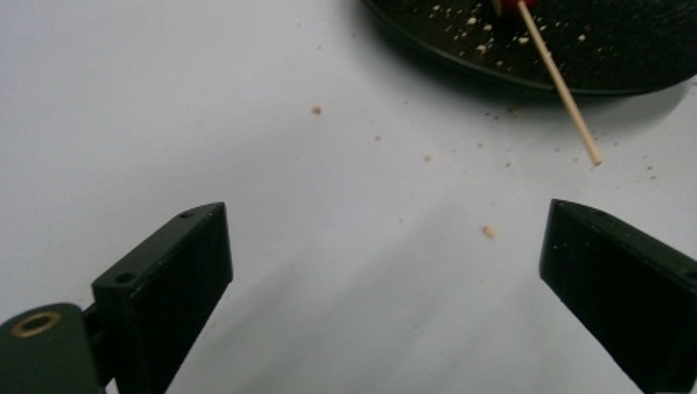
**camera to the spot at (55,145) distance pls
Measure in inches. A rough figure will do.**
roughly 6 inches

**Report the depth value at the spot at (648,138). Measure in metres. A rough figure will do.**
roughly 0.17 metres

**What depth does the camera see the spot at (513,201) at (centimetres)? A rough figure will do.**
roughly 15 centimetres

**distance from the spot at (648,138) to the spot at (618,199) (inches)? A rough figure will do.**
roughly 2 inches

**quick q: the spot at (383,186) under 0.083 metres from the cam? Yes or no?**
no

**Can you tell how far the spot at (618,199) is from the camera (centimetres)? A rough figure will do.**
roughly 15 centimetres

